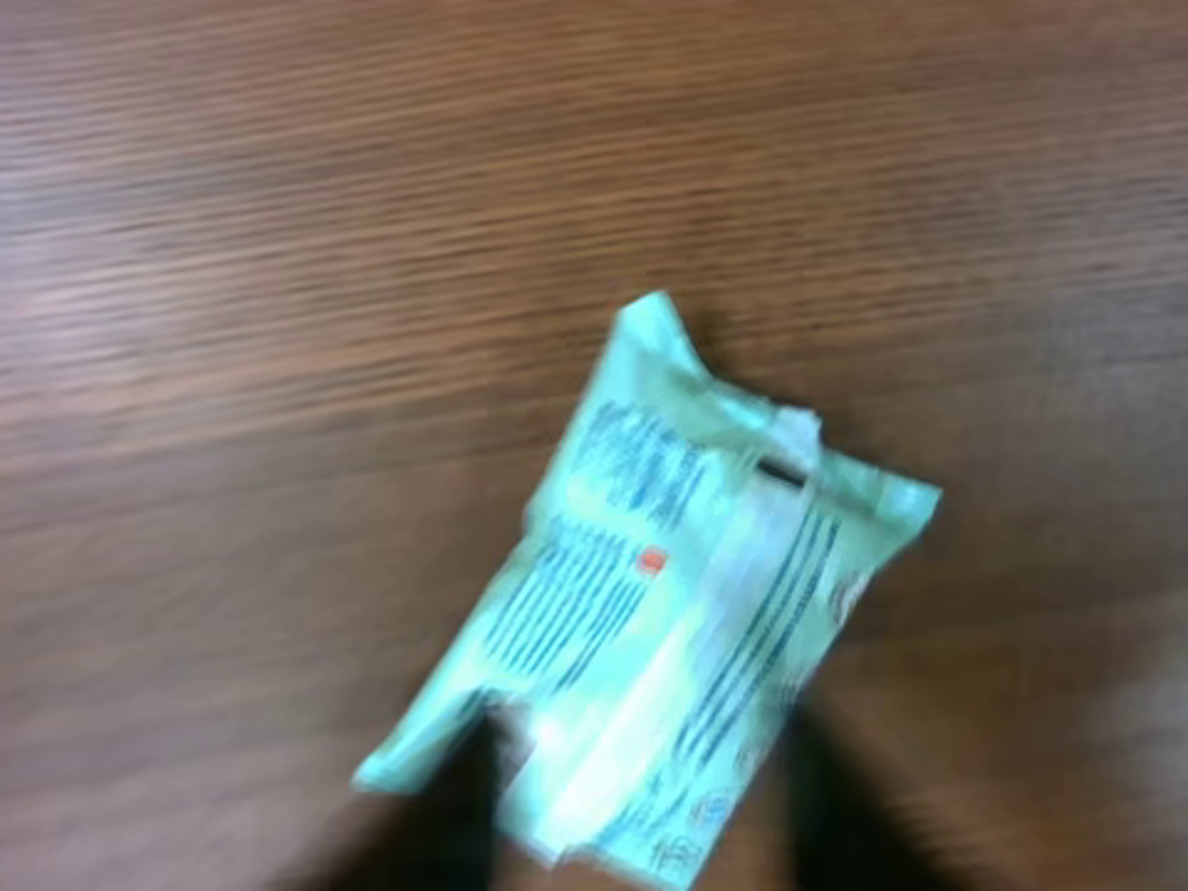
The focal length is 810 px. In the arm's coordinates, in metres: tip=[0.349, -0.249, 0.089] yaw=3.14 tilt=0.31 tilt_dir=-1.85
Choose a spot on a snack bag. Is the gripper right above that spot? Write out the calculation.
Snack bag: at (714, 533)
Spot straight below the gripper: (616, 576)
Offset right in the picture ≈ 0.019 m
Offset up in the picture ≈ 0.008 m
Picture right, in the arm's axes = (cos(yaw), sin(yaw)) = (cos(3.14), sin(3.14)) = (-1.000, 0.002)
Picture up, in the arm's axes = (-sin(yaw), cos(yaw)) = (-0.002, -1.000)
Move = offset right × picture right + offset up × picture up = 0.019 × (-1.000, 0.002) + 0.008 × (-0.002, -1.000) = (-0.019, -0.008) m
Goal = tip + move = (0.349, -0.249) + (-0.019, -0.008) = (0.330, -0.257) m
Length of the move = √((-0.019)² + (-0.008)²) = 0.021 m
Lined up (within 0.02 m)? 0.021 ≥ 0.02, so no
